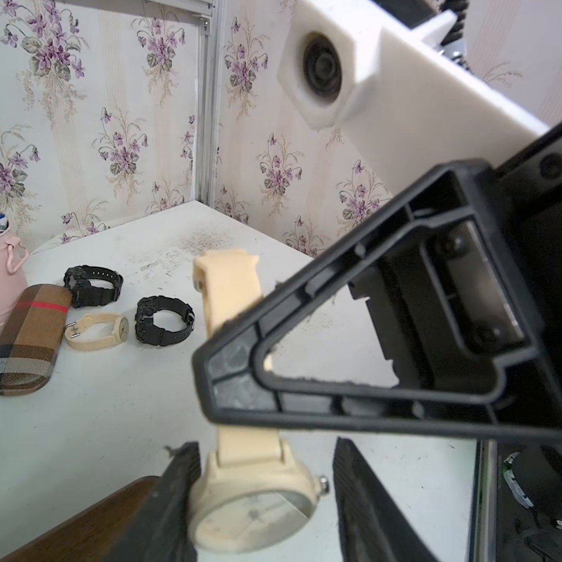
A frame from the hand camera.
- Please report the distance between the fingertips and the black watch at (89, 295).
- around 43.2 cm
- What's the fingertip-to-target distance if the target is the cream watch at (257, 492)?
- around 2.9 cm
